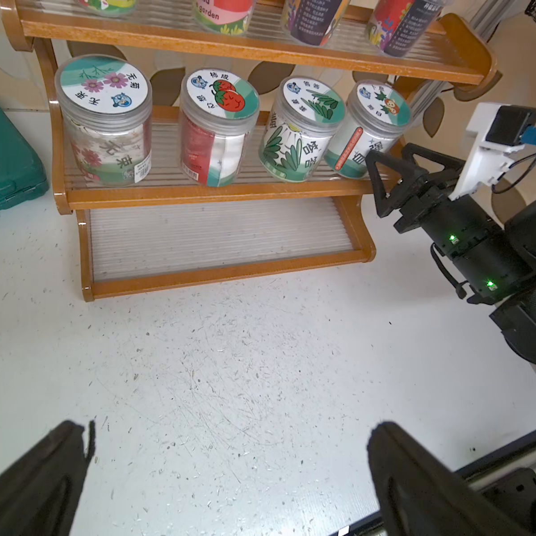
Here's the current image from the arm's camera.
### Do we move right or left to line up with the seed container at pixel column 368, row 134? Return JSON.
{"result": "right"}

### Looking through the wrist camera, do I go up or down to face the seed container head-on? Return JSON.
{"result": "up"}

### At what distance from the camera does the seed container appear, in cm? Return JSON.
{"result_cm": 37.7}

